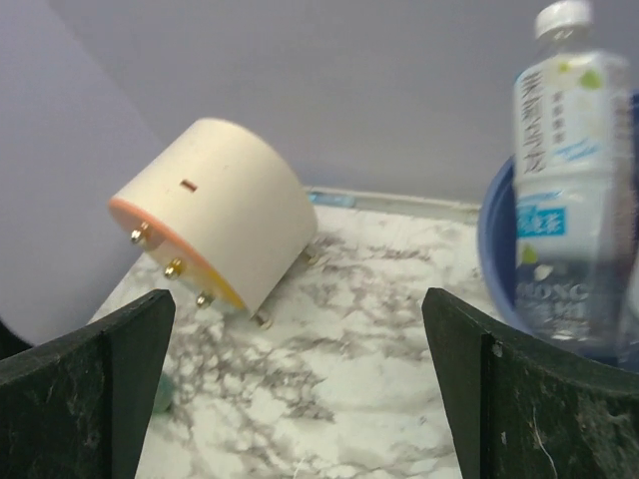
- hey which is further back, pixel (325, 69) or pixel (535, 178)
- Pixel (325, 69).
- hey which is further back, pixel (188, 343) or pixel (26, 375)
- Pixel (188, 343).
- hey which is further back, pixel (326, 190) or pixel (461, 55)
- Pixel (326, 190).
- Tell me the distance from the viewpoint to pixel (270, 368).
- 59.3 centimetres.
